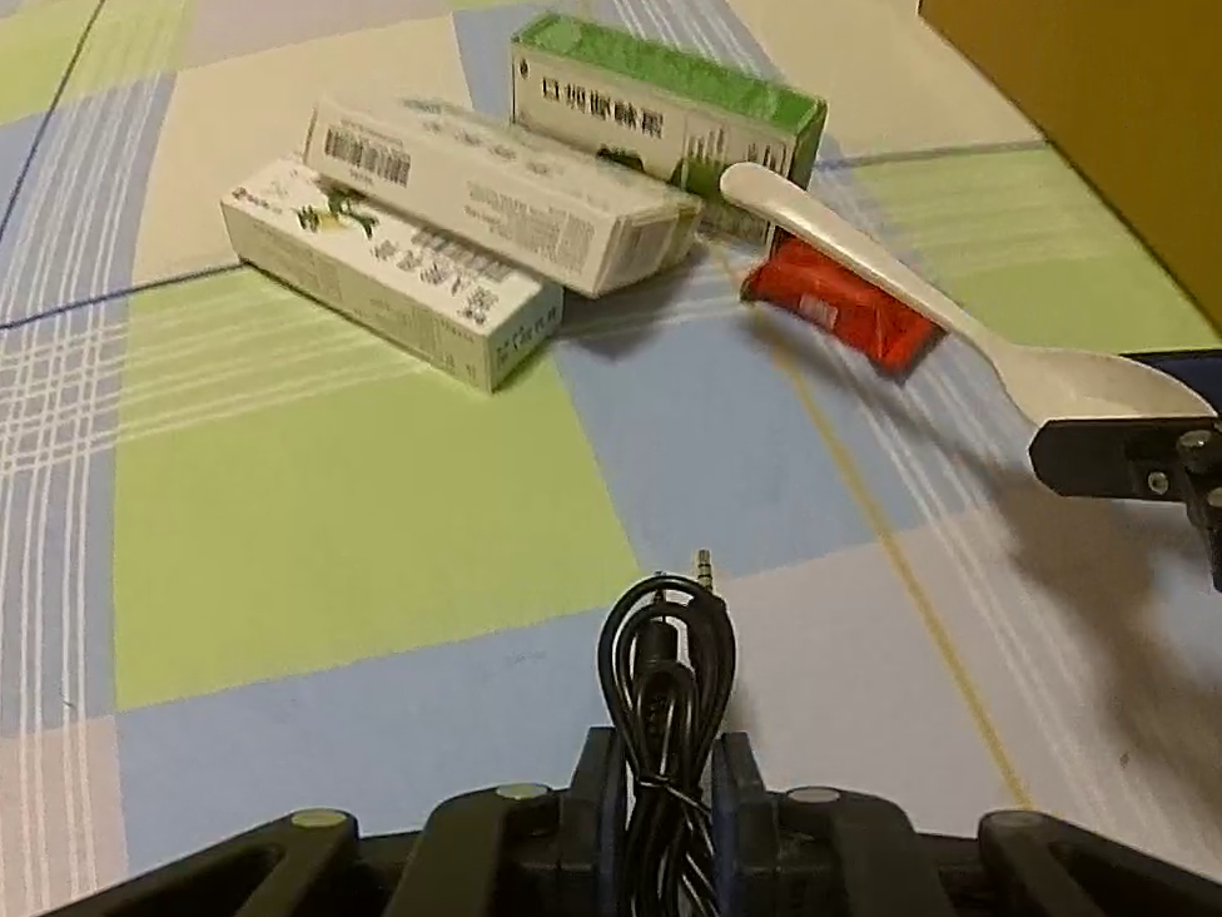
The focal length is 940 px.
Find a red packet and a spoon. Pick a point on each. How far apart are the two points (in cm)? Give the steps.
Red packet: at (799, 279), depth ≈ 30.1 cm
Spoon: at (1049, 381), depth ≈ 21.3 cm
Difference across the image ≈ 6.8 cm
Depth difference = 30.1 − 21.3 = 8.8 cm
Straight-line distance = √(difference across the image² + depth difference²) = √(6.8² + 8.8²) = 11.1 cm
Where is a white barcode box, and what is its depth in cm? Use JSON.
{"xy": [590, 222], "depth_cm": 25.6}
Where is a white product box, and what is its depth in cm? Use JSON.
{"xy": [423, 291], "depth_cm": 26.7}
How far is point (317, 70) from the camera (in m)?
0.38
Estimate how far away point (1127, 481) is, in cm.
18.8
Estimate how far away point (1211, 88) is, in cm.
28.6
